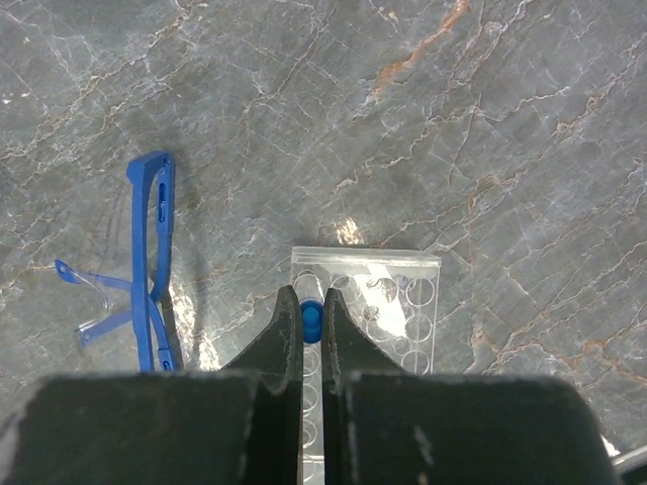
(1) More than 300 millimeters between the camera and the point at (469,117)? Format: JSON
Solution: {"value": false}
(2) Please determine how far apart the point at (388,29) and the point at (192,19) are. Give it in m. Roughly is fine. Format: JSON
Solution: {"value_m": 0.11}
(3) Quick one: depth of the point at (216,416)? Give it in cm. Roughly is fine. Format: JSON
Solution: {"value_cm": 3}
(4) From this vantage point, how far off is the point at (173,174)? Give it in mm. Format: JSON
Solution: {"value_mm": 219}
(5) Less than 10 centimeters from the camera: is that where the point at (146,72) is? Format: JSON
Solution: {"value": false}
